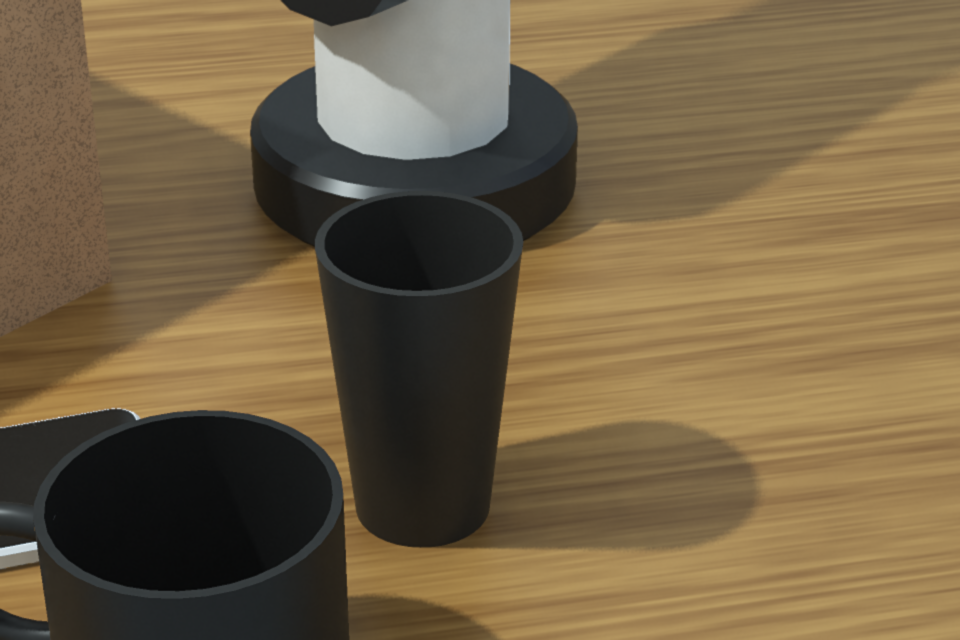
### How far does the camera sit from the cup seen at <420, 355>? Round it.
62 centimetres.

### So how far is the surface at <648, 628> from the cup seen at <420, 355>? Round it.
11 centimetres.

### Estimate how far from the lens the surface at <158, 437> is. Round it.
61 centimetres.

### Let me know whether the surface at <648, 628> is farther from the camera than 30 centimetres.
Yes.

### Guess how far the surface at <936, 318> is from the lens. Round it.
79 centimetres.

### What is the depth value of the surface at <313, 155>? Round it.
83 centimetres.

